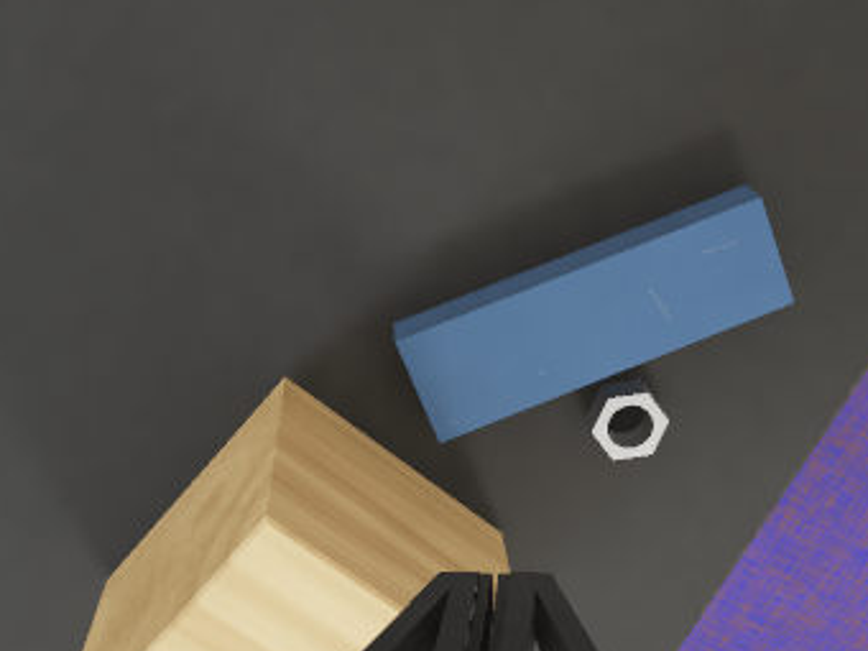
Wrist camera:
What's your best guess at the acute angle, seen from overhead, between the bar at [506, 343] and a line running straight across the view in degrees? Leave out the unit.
22
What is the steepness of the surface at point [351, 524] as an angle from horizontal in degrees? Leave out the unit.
90
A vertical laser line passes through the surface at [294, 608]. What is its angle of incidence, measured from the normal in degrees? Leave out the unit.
0
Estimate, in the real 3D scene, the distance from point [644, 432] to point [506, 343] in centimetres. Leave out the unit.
4
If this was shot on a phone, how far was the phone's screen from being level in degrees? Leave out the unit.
21
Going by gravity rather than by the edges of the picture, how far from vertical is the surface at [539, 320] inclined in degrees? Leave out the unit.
90
